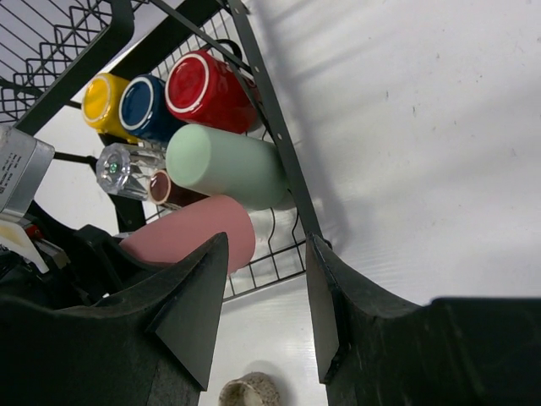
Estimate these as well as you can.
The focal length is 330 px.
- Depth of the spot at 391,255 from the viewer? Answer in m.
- About 0.359m.
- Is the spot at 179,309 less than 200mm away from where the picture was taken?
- Yes.
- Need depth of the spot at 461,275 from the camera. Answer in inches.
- About 12.7in.
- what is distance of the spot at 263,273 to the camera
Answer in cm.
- About 43.6cm.
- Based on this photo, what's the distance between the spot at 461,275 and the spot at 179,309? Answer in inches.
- About 12.6in.
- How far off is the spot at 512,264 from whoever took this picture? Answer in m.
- About 0.303m.
